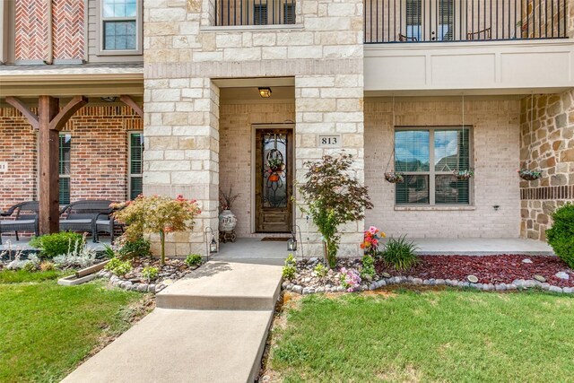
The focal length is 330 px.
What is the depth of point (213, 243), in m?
5.367
